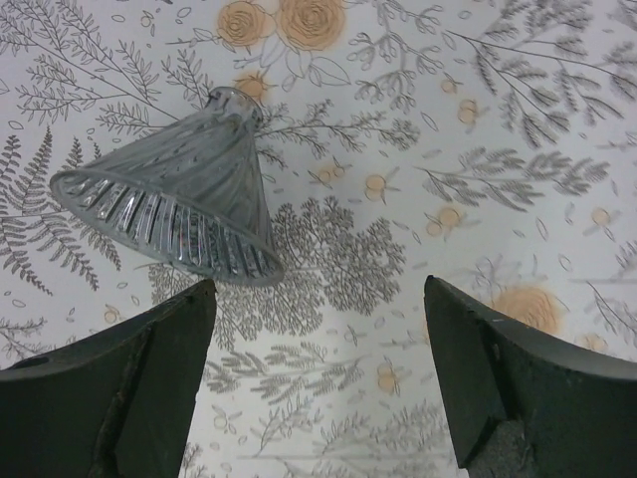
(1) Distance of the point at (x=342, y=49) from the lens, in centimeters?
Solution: 22.7 centimeters.
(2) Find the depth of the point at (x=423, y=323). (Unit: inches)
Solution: 9.2 inches.
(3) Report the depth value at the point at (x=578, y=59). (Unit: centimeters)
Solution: 22.3 centimeters.
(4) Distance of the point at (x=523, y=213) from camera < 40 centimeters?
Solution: Yep.
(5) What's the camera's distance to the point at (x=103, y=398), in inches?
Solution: 2.9 inches.
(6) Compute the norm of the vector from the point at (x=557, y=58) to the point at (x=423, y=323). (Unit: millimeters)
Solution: 173 millimeters.
